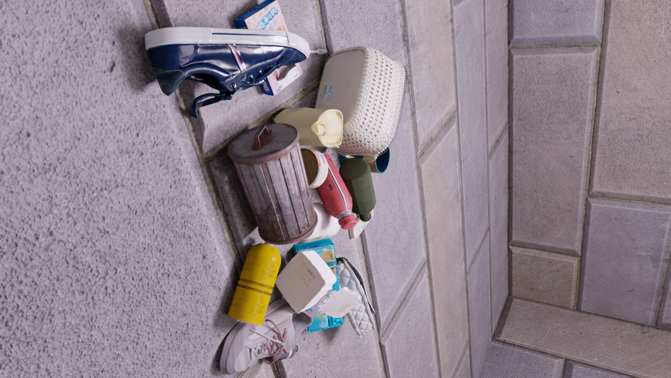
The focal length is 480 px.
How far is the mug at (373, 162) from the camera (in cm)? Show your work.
Opposite edges: (339, 164), (390, 157)
True size parallel to the image plane ≈ 12.8 cm
Apparent size = sqrt((390 - 339)^2 + (164 - 157)^2) = 51 px
Distance from the camera = focal length * true size / apparent size = 480 * 12.8 / 51 = 120.5 cm
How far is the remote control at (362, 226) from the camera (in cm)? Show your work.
Opposite edges: (373, 209), (352, 239)
True size parallel to the image plane ≈ 10.1 cm
Apparent size = sqrt((373 - 352)^2 + (239 - 209)^2) = 37 px
Distance from the camera = focal length * true size / apparent size = 480 * 10.1 / 37 = 131.0 cm
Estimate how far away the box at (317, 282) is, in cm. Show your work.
Opposite edges: (288, 263), (342, 317)
True size parallel to the image plane ≈ 16.4 cm
Apparent size = sqrt((342 - 288)^2 + (317 - 263)^2) = 76 px
Distance from the camera = focal length * true size / apparent size = 480 * 16.4 / 76 = 103.6 cm
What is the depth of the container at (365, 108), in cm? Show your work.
Opposite edges: (360, 46), (360, 155)
True size parallel to the image plane ≈ 24.7 cm
Apparent size = 155 - 46 = 109 px
Distance from the camera = focal length * true size / apparent size = 480 * 24.7 / 109 = 108.8 cm
